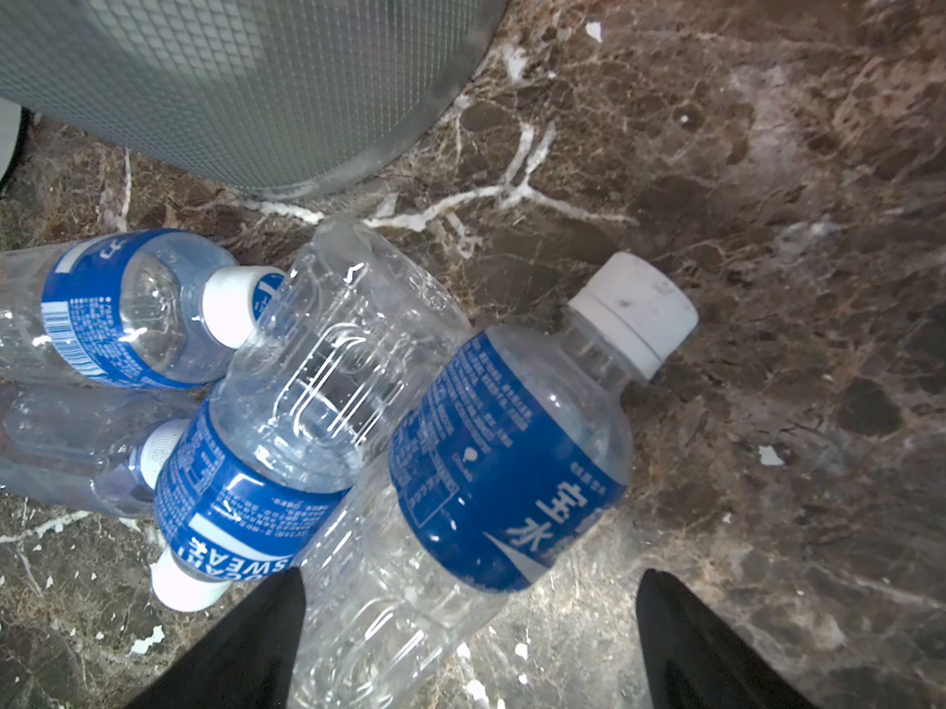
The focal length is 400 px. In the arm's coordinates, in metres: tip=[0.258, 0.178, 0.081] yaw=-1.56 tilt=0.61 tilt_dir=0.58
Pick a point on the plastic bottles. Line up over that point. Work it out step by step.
Plastic bottles: at (334, 399)
Spot straight below the gripper: (474, 577)
Error right in the image ≈ -0.047 m
Error up in the image ≈ 0.042 m
Image right, in the arm's axes = (cos(yaw), sin(yaw)) = (cos(-1.56), sin(-1.56)) = (0.011, -1.000)
Image up, in the arm's axes = (-sin(yaw), cos(yaw)) = (1.000, 0.011)
Move = error right × image right + error up × image up = -0.047 × (0.011, -1.000) + 0.042 × (1.000, 0.011) = (0.041, 0.047) m
Target = tip + move = (0.258, 0.178) + (0.041, 0.047) = (0.299, 0.225) m
Distance to move = √(0.041² + 0.047²) = 0.062 m
Already lined up (within 0.02 m)? 0.062 ≥ 0.02, so no
